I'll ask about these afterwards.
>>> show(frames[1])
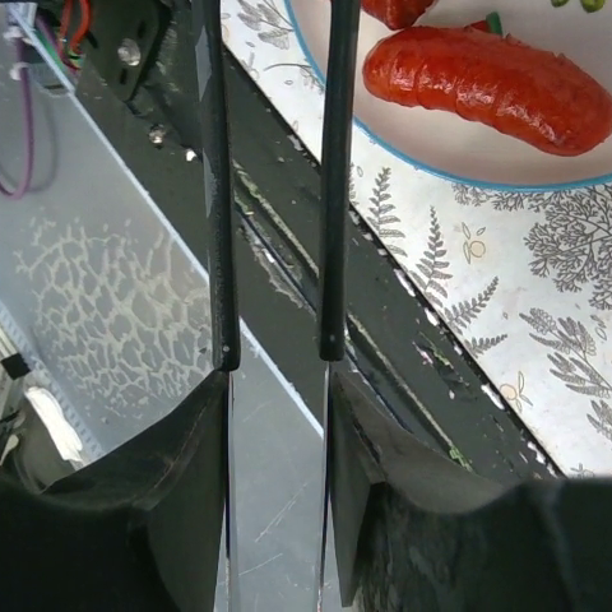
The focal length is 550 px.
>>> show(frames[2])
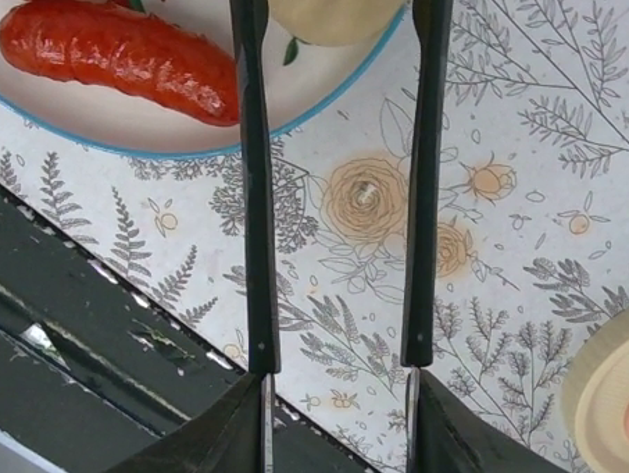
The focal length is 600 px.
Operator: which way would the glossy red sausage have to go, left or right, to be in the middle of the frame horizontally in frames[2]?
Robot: Right.
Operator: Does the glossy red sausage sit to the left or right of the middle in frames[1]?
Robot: Right.
